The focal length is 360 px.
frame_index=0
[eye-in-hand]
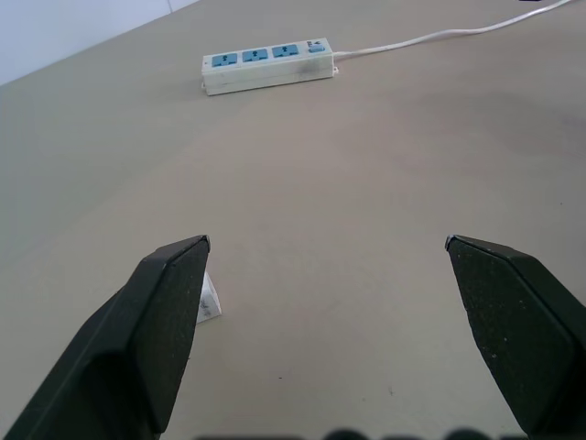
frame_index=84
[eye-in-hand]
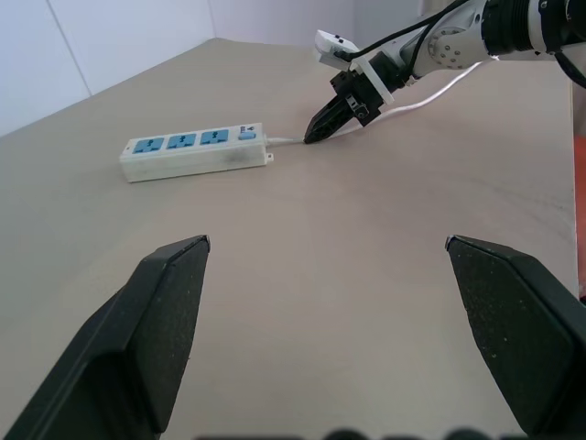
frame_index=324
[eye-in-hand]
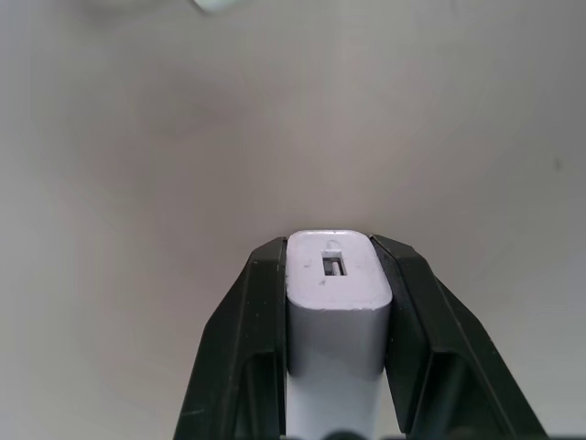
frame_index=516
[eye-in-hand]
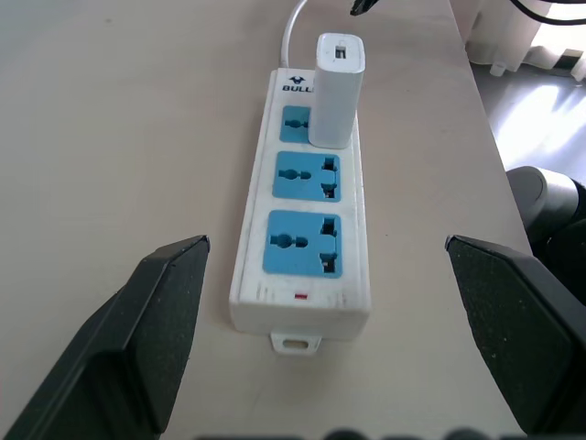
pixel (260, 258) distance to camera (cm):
15.2
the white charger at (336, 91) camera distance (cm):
16.9
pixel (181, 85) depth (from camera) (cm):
28.9
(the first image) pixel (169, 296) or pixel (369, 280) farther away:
pixel (369, 280)
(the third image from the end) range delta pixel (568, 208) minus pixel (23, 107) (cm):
-27.9
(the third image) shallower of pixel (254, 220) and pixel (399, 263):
pixel (399, 263)
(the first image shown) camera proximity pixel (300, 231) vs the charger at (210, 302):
charger at (210, 302)
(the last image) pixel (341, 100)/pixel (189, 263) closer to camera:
pixel (189, 263)
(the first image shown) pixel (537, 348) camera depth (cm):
6.5
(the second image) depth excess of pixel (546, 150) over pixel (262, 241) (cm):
7.5
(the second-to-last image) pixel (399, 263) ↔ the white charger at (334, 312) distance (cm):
1.9
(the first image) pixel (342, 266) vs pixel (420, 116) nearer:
pixel (342, 266)
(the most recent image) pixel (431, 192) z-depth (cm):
23.1
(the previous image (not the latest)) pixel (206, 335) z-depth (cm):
6.5
